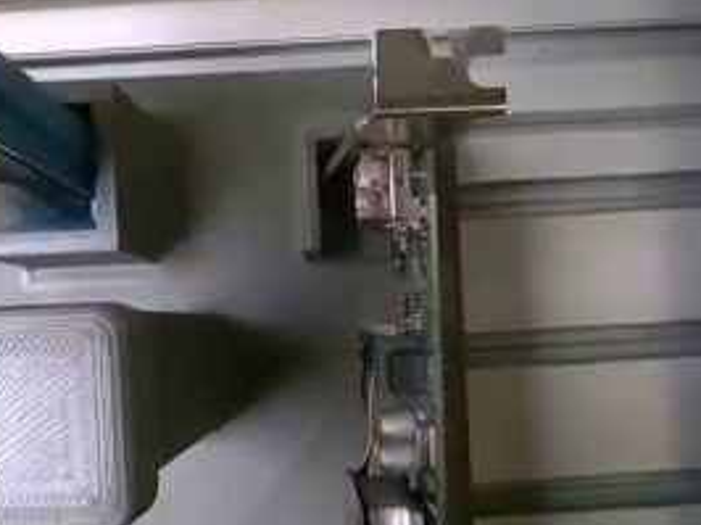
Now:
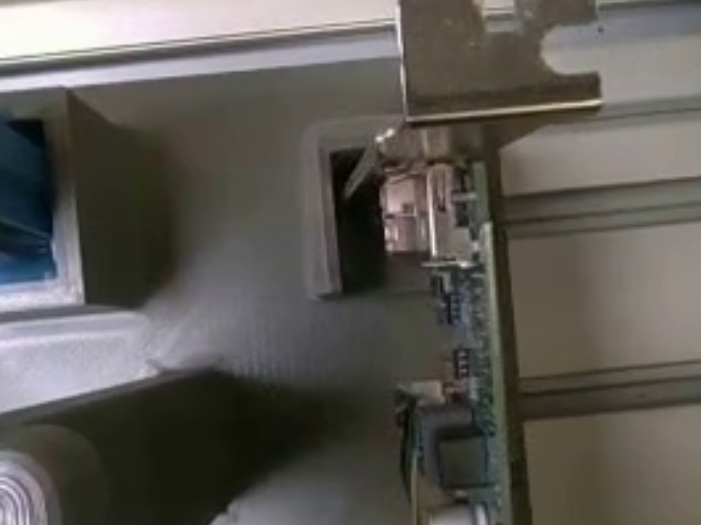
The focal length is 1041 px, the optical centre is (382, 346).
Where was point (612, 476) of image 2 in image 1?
[539, 417]
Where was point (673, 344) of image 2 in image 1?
[593, 311]
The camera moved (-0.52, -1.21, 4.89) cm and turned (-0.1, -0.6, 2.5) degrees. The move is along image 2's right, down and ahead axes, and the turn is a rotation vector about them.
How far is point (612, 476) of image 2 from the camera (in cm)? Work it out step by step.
Same point in image 1: (539, 417)
Lens distortion: small
Corrected for the turn = (539, 417) rotated by (0.1, 0.6, -2.5) degrees = (553, 408)
Shift in y = 408 - 476 = -68 px
Pixels from centre = 408 - 346 = 62 px
Depth = (focal length · move down - pixels from centre · move ahead) / shift = (1041 · (-1.21) - 62 · 4.89) / (-68) = (-1259.61 - 303.18) / (-68) = -1562.79 / (-68) = 23.0 cm
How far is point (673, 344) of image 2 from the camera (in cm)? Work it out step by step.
Same point in image 1: (593, 311)
Lens distortion: small
Corrected for the turn = (593, 311) rotated by (0.1, 0.6, -2.5) degrees = (603, 300)
Shift in x = 603 - 673 = -70 px
Pixels from centre = 603 - 382 = 221 px
Depth = (focal length · move right - pixels from centre · move ahead) / shift = (1041 · (-0.52) - 221 · 4.89) / (-70) = (-541.32 - 1080.69) / (-70) = -1622.01 / (-70) = 23.2 cm
